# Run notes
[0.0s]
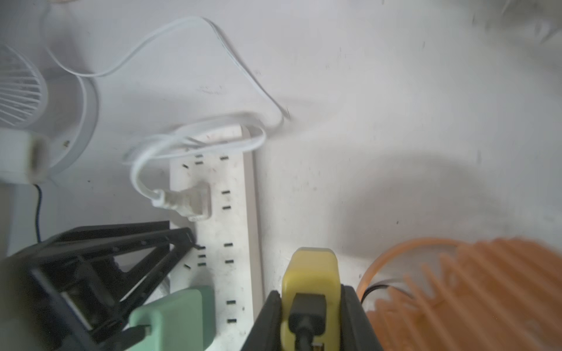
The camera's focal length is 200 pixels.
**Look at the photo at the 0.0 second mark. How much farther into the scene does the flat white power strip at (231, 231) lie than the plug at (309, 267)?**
Roughly 8 cm

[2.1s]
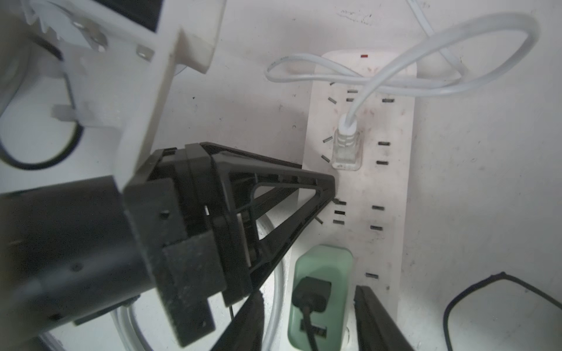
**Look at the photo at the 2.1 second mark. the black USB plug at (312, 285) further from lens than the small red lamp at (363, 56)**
Nope

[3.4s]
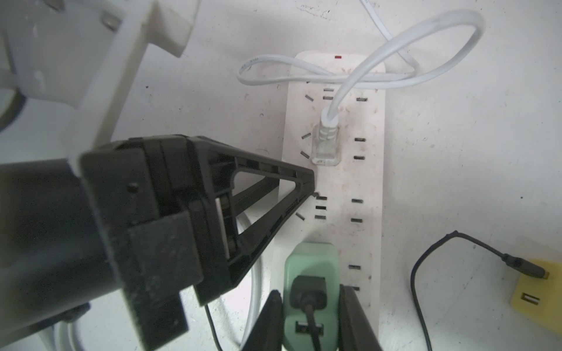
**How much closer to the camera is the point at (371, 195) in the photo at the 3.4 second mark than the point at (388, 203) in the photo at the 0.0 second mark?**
3 cm

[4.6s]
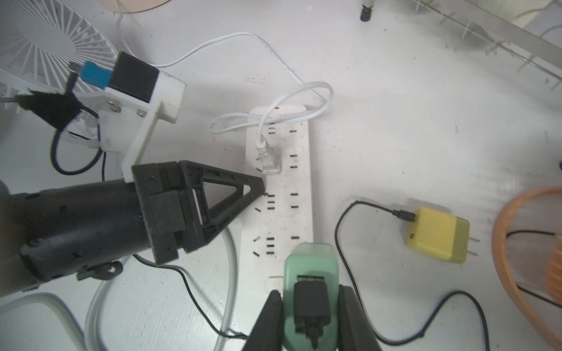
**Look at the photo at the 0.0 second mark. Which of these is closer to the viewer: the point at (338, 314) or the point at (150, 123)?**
The point at (338, 314)

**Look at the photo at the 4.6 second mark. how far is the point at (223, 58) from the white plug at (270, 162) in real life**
Roughly 20 cm

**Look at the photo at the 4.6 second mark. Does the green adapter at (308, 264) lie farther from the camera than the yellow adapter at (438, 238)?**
Nope

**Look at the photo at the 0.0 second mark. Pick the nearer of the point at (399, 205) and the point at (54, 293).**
The point at (54, 293)

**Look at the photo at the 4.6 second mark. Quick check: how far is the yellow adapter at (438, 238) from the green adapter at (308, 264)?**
Roughly 17 cm

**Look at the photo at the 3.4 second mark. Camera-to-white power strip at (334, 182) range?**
Roughly 15 cm

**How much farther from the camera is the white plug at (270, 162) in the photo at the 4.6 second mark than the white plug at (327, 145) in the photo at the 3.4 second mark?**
8 cm

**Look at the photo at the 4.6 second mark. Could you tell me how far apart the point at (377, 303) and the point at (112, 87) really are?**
Roughly 28 cm

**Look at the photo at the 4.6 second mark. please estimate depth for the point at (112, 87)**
Roughly 14 cm

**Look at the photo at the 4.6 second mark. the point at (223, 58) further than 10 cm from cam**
Yep

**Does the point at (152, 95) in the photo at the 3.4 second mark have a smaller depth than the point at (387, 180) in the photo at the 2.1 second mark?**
Nope

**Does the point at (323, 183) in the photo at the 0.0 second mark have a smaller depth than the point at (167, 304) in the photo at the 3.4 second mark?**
Nope

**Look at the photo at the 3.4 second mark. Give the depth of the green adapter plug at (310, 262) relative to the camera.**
Roughly 8 cm

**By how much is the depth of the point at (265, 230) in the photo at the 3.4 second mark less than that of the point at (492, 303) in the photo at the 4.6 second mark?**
7 cm

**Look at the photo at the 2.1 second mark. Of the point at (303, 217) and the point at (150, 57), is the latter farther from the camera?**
Nope

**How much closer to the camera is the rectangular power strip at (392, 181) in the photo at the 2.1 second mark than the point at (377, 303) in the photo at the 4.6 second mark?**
5 cm

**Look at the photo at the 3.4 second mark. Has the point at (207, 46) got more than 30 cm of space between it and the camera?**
Nope

